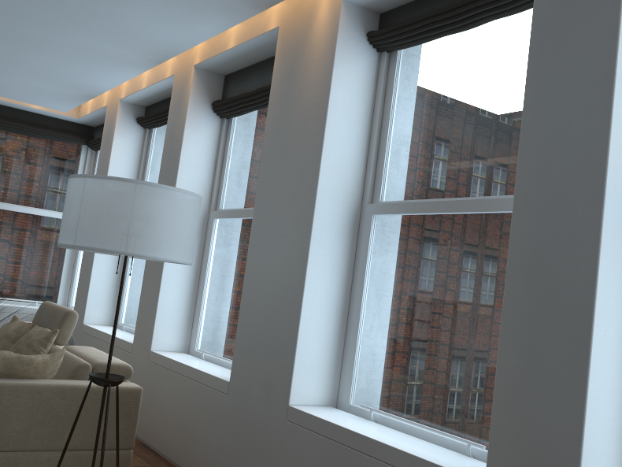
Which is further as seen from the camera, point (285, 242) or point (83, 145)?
point (83, 145)

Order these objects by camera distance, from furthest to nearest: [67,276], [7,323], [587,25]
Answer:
[67,276] > [7,323] > [587,25]

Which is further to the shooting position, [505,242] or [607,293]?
[505,242]

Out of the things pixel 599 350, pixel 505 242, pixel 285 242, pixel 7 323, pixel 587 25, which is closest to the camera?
pixel 599 350

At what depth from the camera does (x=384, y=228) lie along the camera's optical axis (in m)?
3.90

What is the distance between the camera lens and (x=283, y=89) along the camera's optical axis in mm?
4399

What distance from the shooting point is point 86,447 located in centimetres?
411

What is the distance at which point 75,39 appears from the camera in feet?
17.8

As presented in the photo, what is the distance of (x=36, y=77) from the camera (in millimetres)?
6747

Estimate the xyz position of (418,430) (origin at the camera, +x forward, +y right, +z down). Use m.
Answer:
(3.44, 0.53, 0.96)

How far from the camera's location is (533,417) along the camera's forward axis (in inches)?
99.4

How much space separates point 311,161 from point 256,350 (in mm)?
1170

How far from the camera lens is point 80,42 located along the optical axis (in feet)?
18.0

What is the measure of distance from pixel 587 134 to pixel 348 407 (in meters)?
2.08

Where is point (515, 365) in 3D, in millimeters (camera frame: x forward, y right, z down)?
(2624, 765, 492)

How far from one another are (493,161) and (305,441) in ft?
5.61

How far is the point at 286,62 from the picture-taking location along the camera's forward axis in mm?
4421

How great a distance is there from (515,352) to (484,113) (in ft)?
4.36

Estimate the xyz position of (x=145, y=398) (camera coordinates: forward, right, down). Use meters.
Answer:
(5.45, -1.29, 1.28)

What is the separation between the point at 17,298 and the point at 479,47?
680cm

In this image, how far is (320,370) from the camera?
3.93 metres

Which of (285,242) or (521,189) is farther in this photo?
(285,242)

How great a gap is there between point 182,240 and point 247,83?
2297 mm
